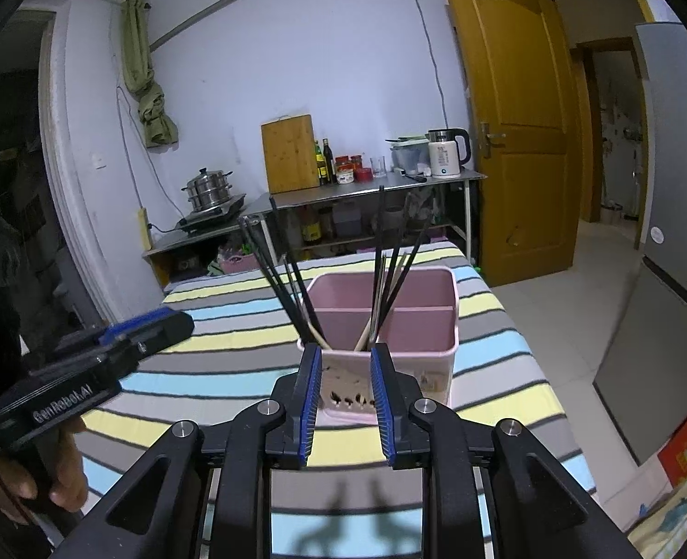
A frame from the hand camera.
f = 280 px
The point at (502,390) lies at roughly 0.3 meters from the camera.
The point at (468,241) lies at roughly 1.4 meters from the camera.
The point at (564,128) lies at roughly 1.1 meters from the camera.
The point at (225,94) lies at roughly 1.4 meters from the camera.
The point at (165,120) lies at roughly 1.3 meters from the camera.
The point at (539,291) lies at roughly 1.5 meters from the camera.
